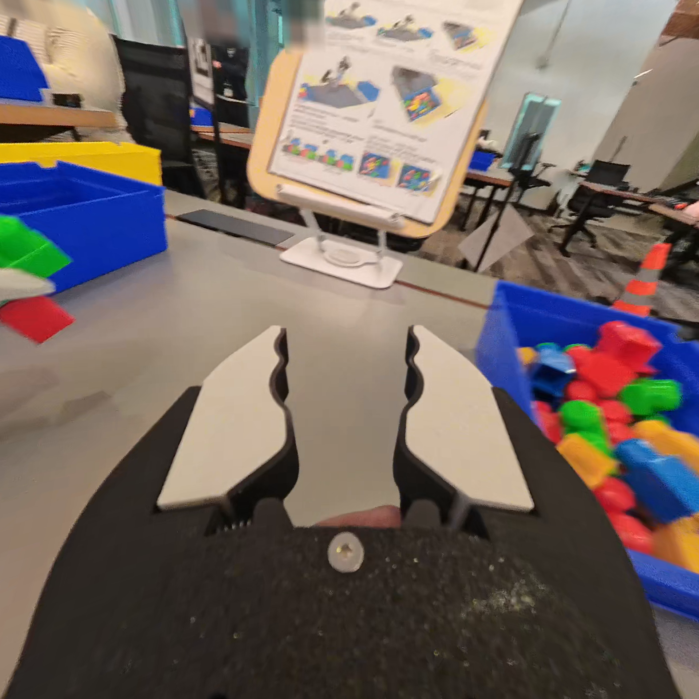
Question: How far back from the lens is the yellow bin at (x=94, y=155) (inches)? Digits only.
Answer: 22.6

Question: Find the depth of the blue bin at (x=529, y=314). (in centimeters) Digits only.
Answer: 38.9

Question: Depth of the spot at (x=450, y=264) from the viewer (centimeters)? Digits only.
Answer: 280.6

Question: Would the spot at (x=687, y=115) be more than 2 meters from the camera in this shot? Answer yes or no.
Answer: yes

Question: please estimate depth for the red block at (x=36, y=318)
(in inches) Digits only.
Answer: 9.2

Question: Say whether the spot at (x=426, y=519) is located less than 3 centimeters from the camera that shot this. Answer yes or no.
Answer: no

